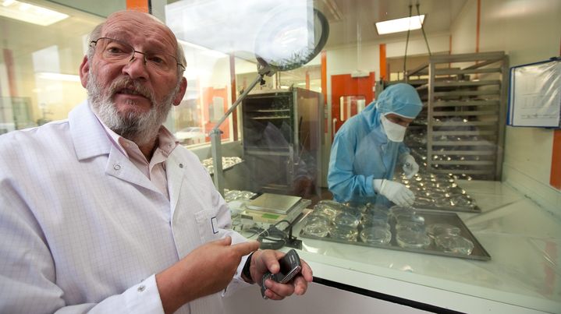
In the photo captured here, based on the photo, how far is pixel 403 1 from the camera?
1387mm

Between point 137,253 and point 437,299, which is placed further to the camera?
point 437,299

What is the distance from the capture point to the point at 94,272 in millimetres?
548

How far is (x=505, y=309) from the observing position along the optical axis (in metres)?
0.73

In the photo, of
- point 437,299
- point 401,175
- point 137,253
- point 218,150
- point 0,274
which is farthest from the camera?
point 401,175

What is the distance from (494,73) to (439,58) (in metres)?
0.26

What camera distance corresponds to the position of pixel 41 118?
2180mm

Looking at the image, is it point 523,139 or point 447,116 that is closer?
point 523,139

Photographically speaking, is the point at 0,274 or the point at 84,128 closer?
the point at 0,274

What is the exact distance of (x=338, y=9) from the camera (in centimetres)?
147

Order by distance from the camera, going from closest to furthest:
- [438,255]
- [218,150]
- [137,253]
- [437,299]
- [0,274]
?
[0,274]
[137,253]
[437,299]
[438,255]
[218,150]

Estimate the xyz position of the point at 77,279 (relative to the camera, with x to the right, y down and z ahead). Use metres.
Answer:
(-0.41, 0.25, 0.52)

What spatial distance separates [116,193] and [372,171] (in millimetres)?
1333

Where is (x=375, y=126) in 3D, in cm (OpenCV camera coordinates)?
(56, -18, 153)

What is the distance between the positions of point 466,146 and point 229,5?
1739 mm

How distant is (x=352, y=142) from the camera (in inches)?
59.5

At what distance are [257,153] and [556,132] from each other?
5.14 feet

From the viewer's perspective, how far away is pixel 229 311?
40.4 inches

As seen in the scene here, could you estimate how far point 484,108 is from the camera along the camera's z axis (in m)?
1.34

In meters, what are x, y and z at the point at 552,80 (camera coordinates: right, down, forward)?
(1.02, -0.29, 0.97)

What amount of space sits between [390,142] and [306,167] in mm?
606

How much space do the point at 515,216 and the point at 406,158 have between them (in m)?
0.58

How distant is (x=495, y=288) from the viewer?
81 cm
